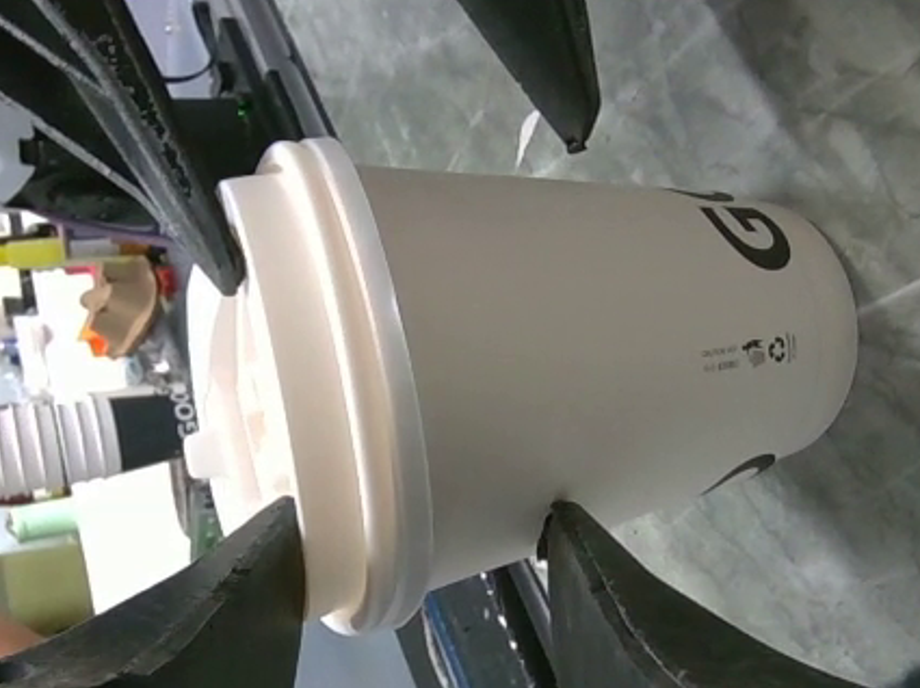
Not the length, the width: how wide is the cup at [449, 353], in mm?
It measures about 70 mm.
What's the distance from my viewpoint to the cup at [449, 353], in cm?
Maybe 12.3 cm.
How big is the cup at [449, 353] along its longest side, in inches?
It's 4.9 in long.
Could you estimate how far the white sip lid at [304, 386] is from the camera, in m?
That's 0.120 m.
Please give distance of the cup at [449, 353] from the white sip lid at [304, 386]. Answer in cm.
2.1 cm or so.
